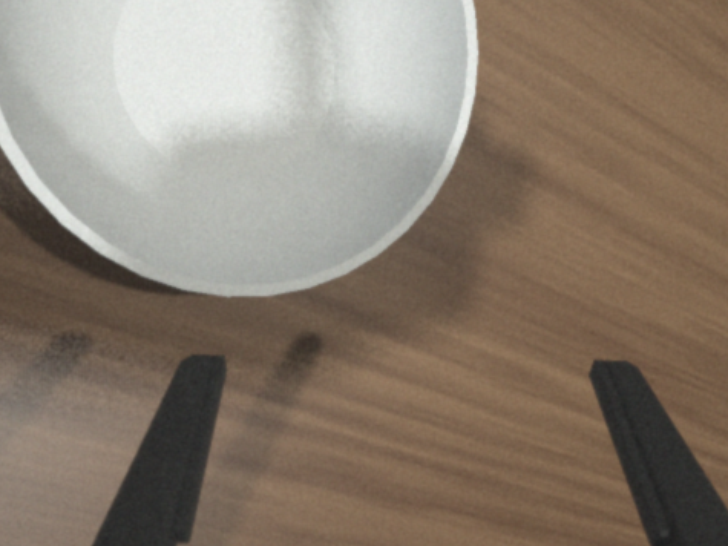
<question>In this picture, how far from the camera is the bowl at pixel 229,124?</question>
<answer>I'd say 19.7 cm.</answer>
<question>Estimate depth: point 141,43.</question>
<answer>Looks like 18.5 cm.</answer>
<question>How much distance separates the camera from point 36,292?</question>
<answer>The camera is 19.0 cm from point 36,292.</answer>
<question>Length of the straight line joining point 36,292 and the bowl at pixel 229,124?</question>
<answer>About 7.5 cm.</answer>
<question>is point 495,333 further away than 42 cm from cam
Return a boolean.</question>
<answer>false</answer>
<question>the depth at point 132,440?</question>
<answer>Its depth is about 20.7 cm.</answer>
